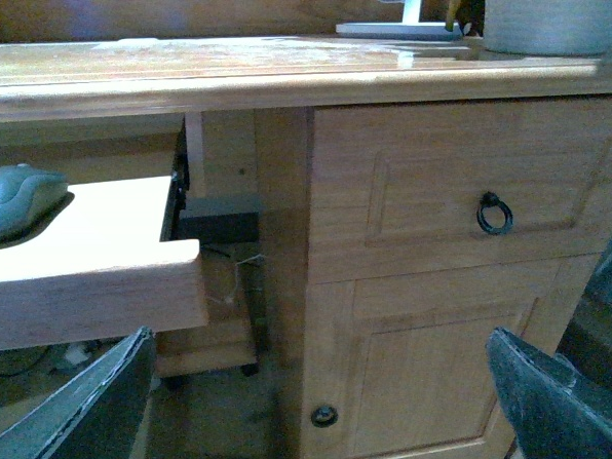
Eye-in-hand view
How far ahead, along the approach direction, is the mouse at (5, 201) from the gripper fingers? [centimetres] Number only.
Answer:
16.5
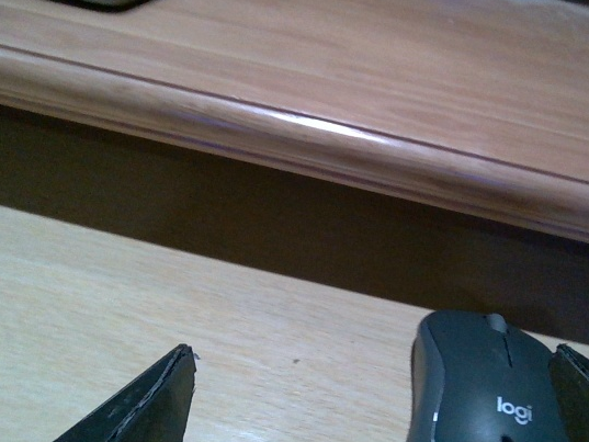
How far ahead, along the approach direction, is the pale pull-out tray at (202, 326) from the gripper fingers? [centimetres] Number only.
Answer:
7.5
